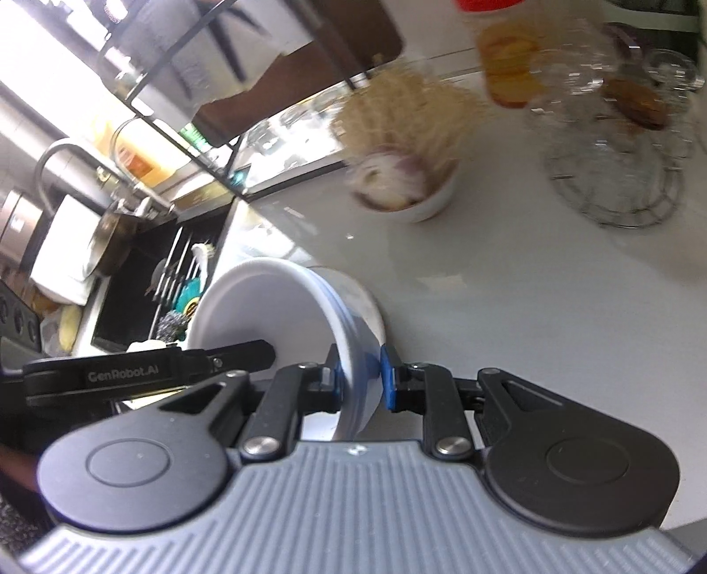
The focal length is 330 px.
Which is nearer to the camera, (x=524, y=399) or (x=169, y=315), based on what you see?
(x=524, y=399)

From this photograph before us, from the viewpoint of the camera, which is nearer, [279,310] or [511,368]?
[279,310]

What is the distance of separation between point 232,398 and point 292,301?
0.096 meters

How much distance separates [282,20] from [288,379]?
35.4cm

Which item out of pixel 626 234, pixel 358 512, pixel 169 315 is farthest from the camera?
pixel 169 315

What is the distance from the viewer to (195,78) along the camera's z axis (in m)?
0.334

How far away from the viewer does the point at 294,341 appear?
182 mm

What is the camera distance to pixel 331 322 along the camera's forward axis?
0.121 m

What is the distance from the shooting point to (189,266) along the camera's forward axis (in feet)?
2.414

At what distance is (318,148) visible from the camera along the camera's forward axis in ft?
1.633

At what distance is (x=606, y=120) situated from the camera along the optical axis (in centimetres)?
17.5

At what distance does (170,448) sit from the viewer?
48 mm

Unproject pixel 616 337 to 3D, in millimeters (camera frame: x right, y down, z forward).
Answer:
(221, 58, 212)

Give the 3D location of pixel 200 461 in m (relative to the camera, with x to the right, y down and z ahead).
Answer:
(-0.028, 0.034, 0.047)

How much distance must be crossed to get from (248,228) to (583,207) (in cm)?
48.7

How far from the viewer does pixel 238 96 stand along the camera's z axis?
1.424 ft

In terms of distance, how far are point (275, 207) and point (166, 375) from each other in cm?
41.4

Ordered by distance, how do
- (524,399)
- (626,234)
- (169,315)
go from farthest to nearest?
1. (169,315)
2. (626,234)
3. (524,399)

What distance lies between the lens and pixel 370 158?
29.9cm

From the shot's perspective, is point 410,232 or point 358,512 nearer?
point 358,512

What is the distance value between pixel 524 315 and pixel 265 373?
222 mm

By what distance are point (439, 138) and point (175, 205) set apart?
759mm

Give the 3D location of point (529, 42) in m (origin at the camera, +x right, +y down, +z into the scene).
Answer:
(0.210, -0.281, 0.287)
